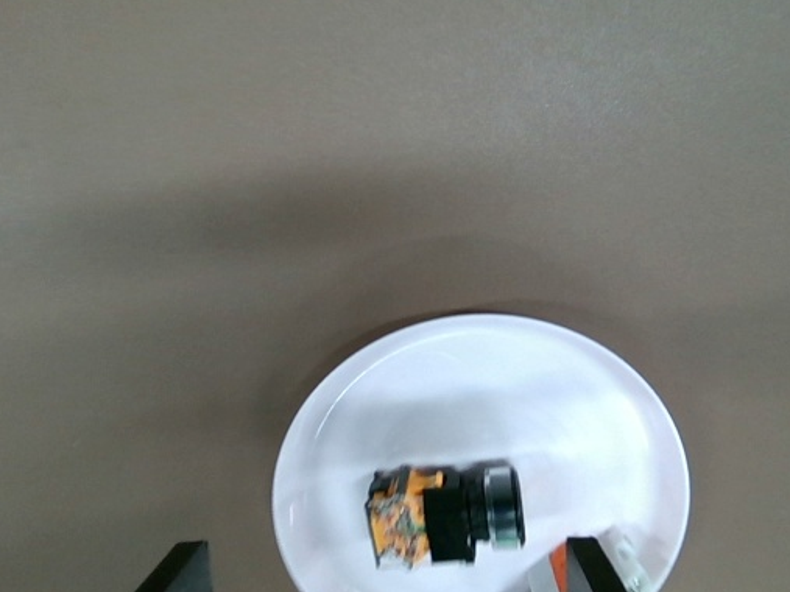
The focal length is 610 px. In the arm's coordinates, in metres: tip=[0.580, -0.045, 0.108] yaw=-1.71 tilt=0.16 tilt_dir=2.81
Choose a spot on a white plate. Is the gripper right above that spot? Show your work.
White plate: pixel (452, 390)
Spot straight below the gripper: (407, 396)
Offset right in the picture: about 0.020 m
Offset up in the picture: about 0.003 m
Picture right, in the arm's axes = (cos(yaw), sin(yaw)) = (cos(-1.71), sin(-1.71)) = (-0.139, -0.990)
Picture up, in the arm's axes = (-sin(yaw), cos(yaw)) = (0.990, -0.139)
Move = offset right * picture right + offset up * picture up = 0.020 * (-0.139, -0.990) + 0.003 * (0.990, -0.139) = (0.000, -0.020) m
Goal = tip + move = (0.580, -0.045) + (0.000, -0.020) = (0.580, -0.065) m
Distance to move = sqrt(0.000^2 + (-0.020)^2) = 0.02000 m
Lined up (within 0.02 m)? 0.02000 >= 0.02, so no
